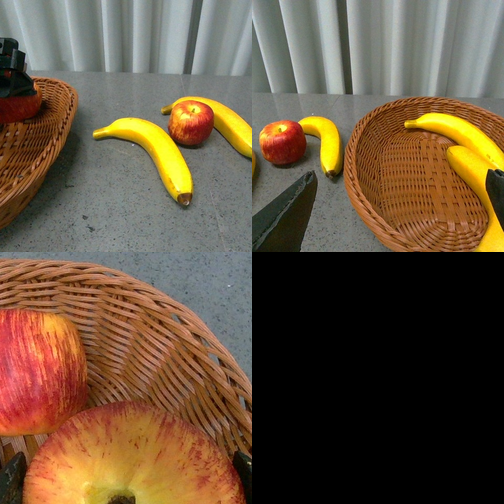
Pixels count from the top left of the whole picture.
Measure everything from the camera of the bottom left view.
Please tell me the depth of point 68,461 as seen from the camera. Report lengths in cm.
8.3

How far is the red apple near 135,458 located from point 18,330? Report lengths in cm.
9.7

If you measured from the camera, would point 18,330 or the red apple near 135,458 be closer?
red apple near 135,458

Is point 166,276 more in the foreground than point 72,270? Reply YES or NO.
NO

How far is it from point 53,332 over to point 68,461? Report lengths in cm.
9.3

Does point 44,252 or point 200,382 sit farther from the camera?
point 44,252

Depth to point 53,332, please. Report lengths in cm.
16.2

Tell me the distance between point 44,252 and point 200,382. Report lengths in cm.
19.1

